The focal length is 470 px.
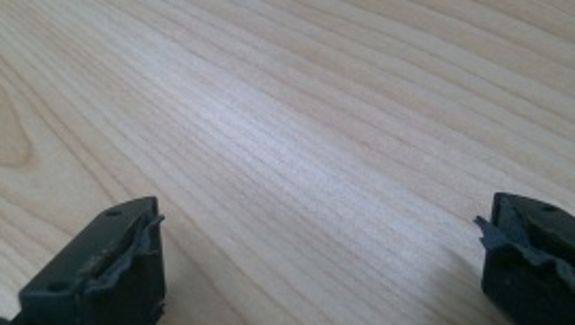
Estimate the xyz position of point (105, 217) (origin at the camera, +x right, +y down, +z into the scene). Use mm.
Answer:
(-31, 9, 79)

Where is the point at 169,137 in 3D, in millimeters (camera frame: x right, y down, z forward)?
(-32, -6, 125)

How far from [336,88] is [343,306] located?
0.06 m

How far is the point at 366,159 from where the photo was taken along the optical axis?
0.401ft

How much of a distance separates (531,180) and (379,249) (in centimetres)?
4.5

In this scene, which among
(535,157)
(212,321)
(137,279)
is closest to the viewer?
(137,279)

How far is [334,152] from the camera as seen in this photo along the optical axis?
123 mm

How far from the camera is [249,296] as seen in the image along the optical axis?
0.10 meters

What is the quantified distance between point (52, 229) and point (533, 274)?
10.2 centimetres

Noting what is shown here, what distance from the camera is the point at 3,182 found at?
117mm

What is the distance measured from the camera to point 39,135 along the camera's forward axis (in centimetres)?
12.5

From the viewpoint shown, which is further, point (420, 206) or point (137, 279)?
point (420, 206)

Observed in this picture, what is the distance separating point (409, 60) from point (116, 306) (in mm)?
110

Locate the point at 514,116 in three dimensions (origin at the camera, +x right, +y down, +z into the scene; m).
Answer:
(0.063, -0.013, 0.131)

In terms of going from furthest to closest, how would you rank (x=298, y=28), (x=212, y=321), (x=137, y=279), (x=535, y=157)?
(x=298, y=28) > (x=535, y=157) > (x=212, y=321) > (x=137, y=279)

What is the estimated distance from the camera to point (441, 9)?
0.15m

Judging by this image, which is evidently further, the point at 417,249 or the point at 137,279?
the point at 417,249

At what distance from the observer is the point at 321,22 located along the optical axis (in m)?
0.15

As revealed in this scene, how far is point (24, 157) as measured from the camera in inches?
4.79

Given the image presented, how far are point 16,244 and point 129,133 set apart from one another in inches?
1.53

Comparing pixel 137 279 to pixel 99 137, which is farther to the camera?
pixel 99 137

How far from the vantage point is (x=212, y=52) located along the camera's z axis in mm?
144

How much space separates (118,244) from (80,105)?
73 mm
